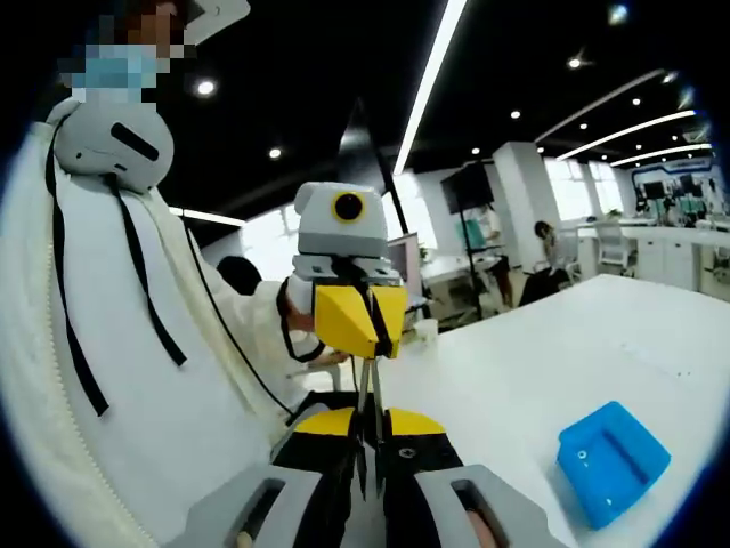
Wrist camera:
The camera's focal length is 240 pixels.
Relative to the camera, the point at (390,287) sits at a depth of 0.16 metres.
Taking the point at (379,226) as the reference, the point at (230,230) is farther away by 4.40 metres.
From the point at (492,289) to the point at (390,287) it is 2.47 metres.
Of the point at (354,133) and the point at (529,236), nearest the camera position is the point at (354,133).
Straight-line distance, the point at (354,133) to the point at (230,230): 4.91 metres.
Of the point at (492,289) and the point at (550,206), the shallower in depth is the point at (492,289).
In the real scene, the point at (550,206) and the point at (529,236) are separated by 0.74 metres, point to point.
